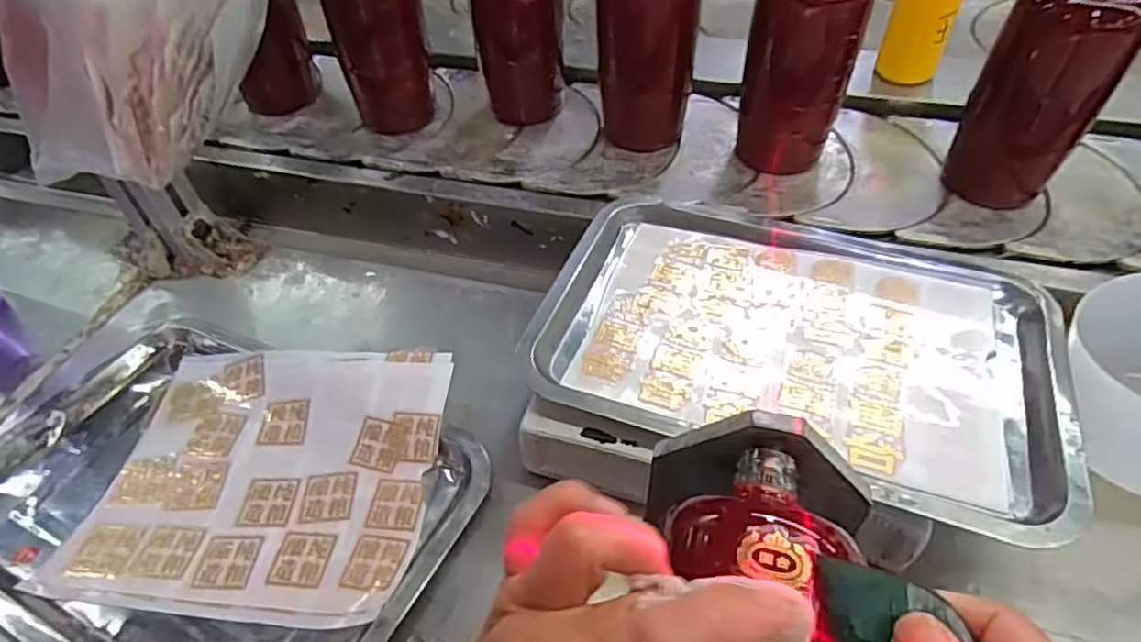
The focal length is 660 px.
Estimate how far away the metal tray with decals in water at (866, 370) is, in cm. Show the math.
Endpoints: (521, 335), (1090, 477)
Real span: about 36.5 cm
Apparent span = sqrt((1090 - 521)^2 + (477 - 335)^2) = 586 px
Depth = focal length * real span / apparent span = 660 * 36.5 / 586 = 41.1 cm
